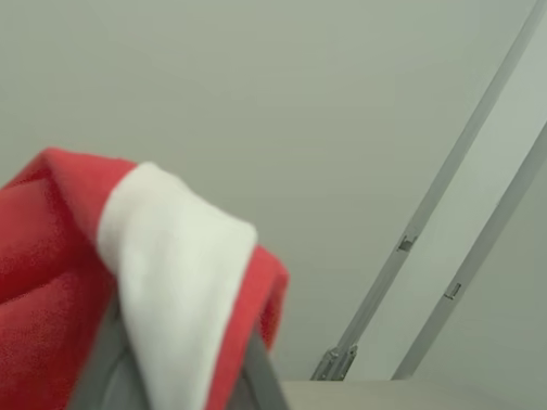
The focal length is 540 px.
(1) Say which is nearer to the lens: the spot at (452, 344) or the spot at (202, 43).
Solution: spot at (202, 43)
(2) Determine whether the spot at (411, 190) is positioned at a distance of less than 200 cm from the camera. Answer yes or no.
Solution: yes
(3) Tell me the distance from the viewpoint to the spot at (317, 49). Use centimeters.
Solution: 76.1
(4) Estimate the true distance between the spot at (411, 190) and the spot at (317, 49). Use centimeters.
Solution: 45.4
